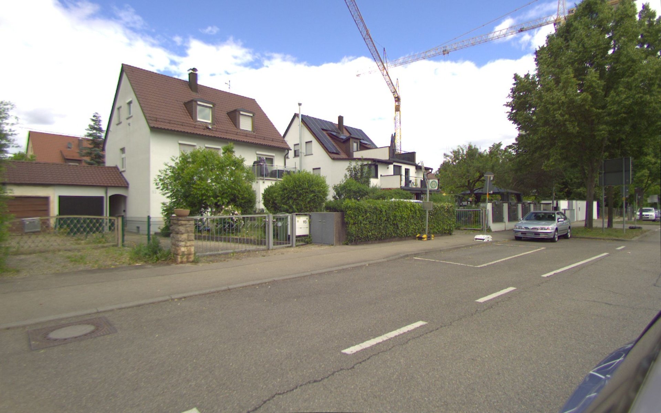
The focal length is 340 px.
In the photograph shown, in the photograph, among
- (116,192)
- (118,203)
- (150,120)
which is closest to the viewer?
(150,120)

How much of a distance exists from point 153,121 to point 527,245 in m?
20.8

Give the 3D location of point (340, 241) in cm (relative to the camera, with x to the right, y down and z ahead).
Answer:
(51, 130, 1188)

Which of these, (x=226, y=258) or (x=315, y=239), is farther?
(x=315, y=239)

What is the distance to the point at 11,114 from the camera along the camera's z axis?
7502 millimetres

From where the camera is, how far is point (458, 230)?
1888 centimetres

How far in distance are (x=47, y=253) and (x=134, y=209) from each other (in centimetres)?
1359

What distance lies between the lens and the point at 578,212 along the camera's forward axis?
36.7 metres

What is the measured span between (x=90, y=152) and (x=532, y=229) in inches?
1501

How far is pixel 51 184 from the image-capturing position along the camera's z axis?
20553 mm

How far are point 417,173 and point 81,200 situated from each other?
1125 inches

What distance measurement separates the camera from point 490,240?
1446 centimetres

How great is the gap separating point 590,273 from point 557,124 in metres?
16.0

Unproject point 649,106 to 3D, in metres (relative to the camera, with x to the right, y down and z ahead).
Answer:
(14.70, -4.21, 15.52)

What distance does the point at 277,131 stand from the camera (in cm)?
2910

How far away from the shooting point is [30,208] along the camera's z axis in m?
19.8

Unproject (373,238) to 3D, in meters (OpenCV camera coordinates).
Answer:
(1.75, 1.29, 12.78)

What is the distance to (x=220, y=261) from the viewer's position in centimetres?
834

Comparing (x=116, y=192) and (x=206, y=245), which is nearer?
(x=206, y=245)

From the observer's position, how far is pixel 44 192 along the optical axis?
20.3 metres

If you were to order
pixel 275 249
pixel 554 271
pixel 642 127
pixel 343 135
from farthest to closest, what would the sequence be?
pixel 343 135, pixel 642 127, pixel 275 249, pixel 554 271

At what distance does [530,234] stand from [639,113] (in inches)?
300

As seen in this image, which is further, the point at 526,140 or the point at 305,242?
the point at 526,140
